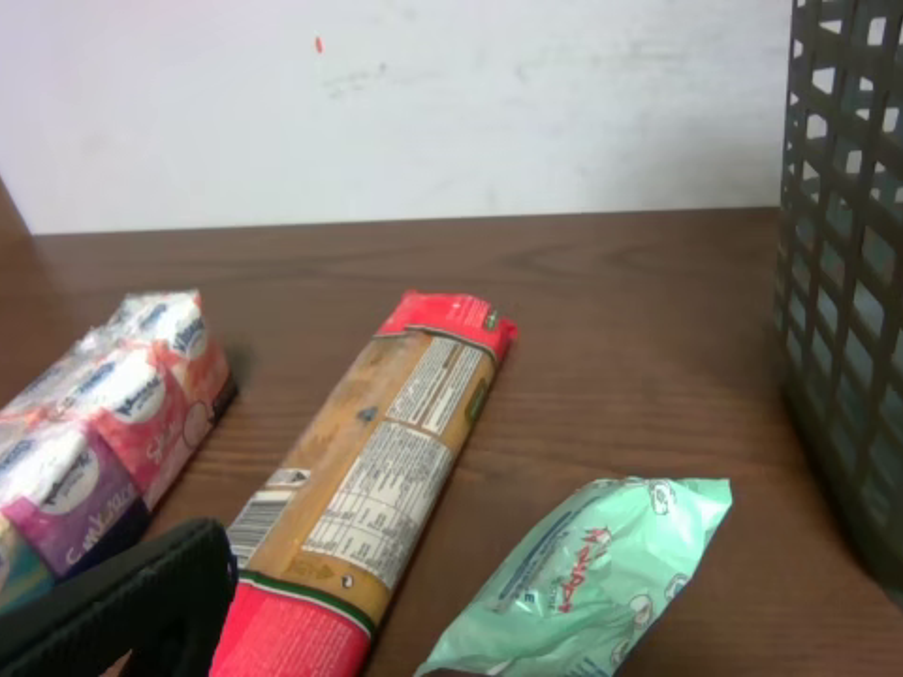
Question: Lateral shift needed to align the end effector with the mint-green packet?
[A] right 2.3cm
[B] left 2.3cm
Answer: [A] right 2.3cm

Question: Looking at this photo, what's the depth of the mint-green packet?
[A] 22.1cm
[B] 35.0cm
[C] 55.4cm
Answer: [A] 22.1cm

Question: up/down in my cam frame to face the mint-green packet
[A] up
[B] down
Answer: [B] down

